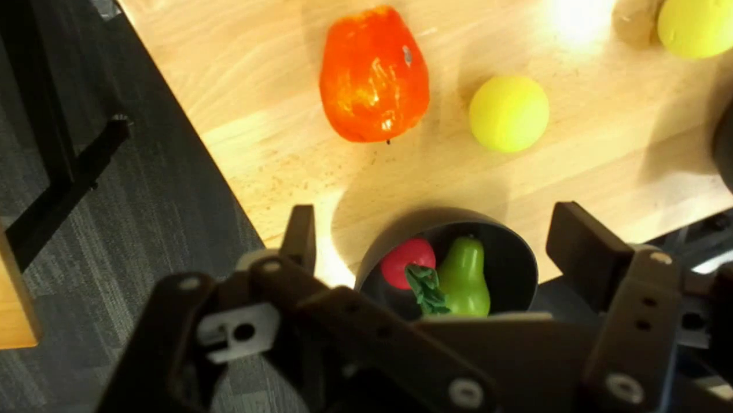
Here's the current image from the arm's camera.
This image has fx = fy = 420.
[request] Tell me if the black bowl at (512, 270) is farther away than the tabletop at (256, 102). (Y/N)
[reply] Y.
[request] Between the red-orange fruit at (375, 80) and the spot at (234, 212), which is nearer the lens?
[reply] The red-orange fruit at (375, 80) is closest.
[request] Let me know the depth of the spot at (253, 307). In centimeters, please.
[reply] The depth is 10.3 centimeters.
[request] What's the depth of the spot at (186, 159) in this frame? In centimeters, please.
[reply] It's about 107.0 centimeters away.
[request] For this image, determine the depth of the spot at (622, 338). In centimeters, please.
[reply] That's 7.8 centimeters.
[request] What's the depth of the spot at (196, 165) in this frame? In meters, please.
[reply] Around 1.080 meters.
